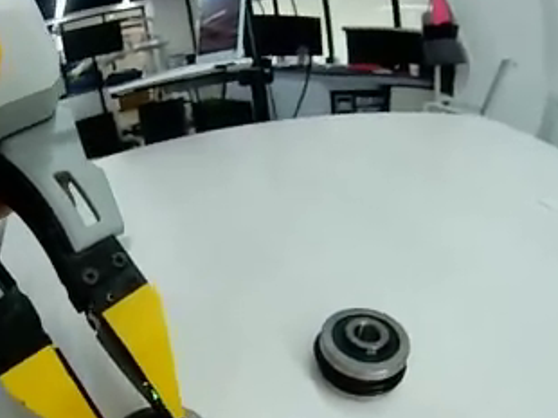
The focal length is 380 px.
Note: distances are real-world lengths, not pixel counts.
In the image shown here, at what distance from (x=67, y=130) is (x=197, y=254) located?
14.7cm

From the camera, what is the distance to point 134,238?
279 mm

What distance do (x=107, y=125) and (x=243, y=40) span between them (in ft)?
9.62

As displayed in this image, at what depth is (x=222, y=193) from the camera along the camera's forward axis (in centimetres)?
35.7

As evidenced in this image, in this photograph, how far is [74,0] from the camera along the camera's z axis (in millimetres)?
3965

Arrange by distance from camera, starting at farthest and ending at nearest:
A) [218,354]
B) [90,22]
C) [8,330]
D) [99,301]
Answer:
[90,22] → [218,354] → [99,301] → [8,330]

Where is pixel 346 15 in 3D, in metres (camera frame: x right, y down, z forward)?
(0.798, -2.051, 3.594)

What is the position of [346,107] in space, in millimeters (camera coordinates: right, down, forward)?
(388, -575, 2057)

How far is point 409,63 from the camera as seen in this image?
244.8 centimetres

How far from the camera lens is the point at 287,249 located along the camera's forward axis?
26.1cm

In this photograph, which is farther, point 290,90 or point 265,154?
point 290,90

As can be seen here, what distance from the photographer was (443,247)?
27.4cm

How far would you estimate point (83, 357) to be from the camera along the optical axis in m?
0.16

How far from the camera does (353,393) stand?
0.15 metres

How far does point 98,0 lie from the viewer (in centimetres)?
416.5

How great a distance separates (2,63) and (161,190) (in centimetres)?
30.1

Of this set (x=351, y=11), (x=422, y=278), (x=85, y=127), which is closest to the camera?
(x=422, y=278)

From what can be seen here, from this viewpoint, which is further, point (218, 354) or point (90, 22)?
point (90, 22)

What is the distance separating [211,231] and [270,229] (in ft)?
0.15

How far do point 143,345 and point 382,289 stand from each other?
0.502 ft

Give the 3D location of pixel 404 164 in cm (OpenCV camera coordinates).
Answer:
(15.5, -6.1, 45.6)

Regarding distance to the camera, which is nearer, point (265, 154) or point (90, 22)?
point (265, 154)

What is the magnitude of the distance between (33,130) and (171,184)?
27.5 cm
